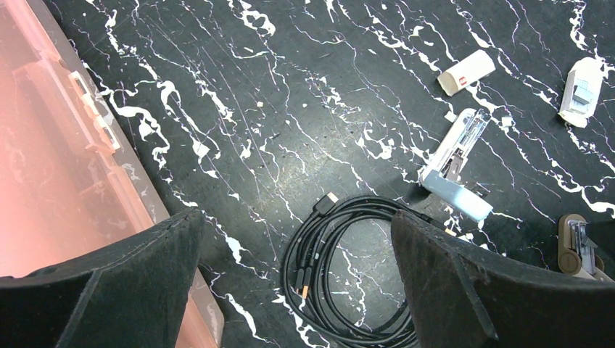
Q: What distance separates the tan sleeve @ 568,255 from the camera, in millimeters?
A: 331mm
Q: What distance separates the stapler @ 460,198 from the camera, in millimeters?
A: 231mm
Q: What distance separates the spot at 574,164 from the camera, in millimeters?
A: 359mm
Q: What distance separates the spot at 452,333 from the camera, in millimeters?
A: 90mm
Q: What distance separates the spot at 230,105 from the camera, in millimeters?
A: 341mm
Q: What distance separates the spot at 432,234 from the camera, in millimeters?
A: 107mm
